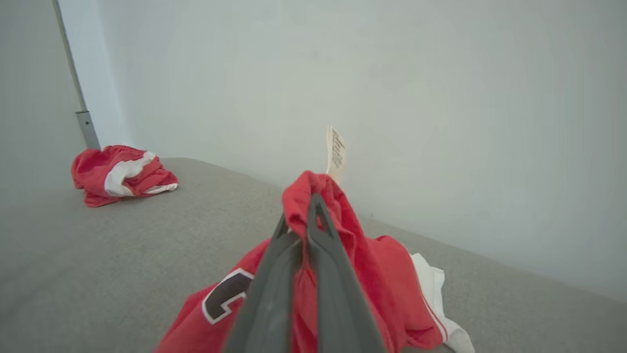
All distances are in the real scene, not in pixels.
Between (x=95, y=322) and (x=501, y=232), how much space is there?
0.63 metres

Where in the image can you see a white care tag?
[336,152]

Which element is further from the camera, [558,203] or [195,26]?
[195,26]

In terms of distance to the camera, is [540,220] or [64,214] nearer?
[64,214]

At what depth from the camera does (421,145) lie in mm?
485

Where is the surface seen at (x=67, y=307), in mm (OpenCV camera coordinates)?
(-248, 112, 225)

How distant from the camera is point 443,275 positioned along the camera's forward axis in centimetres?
28.0

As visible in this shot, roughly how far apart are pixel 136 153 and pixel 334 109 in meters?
0.42

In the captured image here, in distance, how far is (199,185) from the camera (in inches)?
17.97

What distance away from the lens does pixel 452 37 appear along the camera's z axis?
0.40 m

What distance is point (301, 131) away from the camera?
0.61 m

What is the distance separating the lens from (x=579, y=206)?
0.39 m

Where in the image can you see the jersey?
(380, 281)

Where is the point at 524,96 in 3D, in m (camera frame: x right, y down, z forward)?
(0.343, -0.162, 0.381)

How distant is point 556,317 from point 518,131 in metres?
0.30

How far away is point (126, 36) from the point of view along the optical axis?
2.652 feet

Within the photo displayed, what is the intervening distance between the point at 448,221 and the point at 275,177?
0.46m

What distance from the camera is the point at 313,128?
23.11 inches
